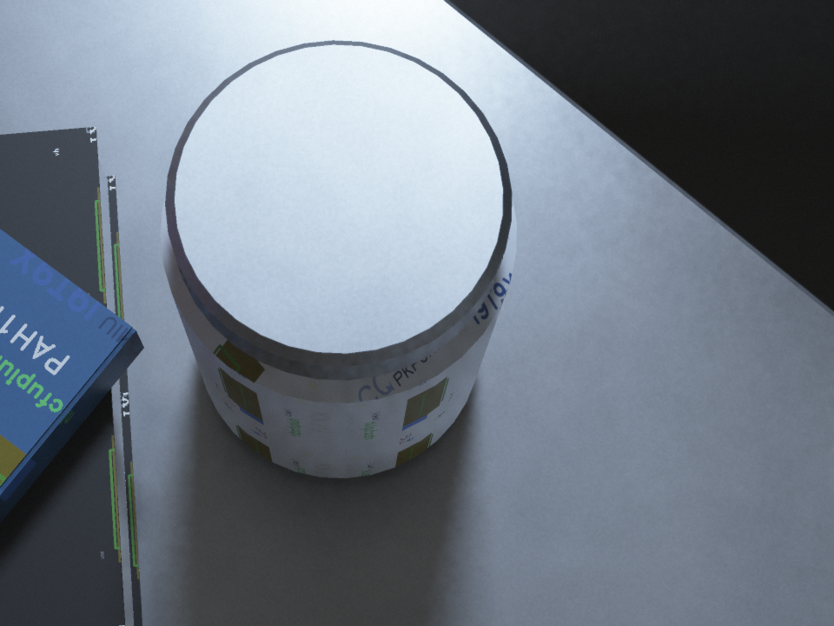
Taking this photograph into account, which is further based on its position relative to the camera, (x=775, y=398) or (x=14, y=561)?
(x=775, y=398)

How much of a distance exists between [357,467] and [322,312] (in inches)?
3.64

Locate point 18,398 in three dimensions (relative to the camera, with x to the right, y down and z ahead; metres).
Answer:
(-0.088, 0.019, 0.340)

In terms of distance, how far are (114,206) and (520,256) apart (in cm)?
10.8

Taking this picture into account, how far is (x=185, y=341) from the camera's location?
39.8 cm

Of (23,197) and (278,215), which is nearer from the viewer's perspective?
(278,215)

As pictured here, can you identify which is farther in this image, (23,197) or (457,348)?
(23,197)

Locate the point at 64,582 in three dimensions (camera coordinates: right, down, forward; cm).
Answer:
(-7.9, 6.1, 34.6)

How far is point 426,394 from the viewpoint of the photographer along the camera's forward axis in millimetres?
317

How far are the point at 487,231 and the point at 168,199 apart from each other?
0.201ft

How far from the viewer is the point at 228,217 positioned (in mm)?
291

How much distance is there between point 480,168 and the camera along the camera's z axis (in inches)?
11.66

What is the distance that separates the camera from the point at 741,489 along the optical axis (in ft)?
1.291

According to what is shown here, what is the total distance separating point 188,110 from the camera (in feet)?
1.363

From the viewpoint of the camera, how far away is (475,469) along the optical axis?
0.392 m

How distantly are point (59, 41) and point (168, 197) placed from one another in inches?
5.73

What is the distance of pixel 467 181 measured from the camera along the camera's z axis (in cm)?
29.5
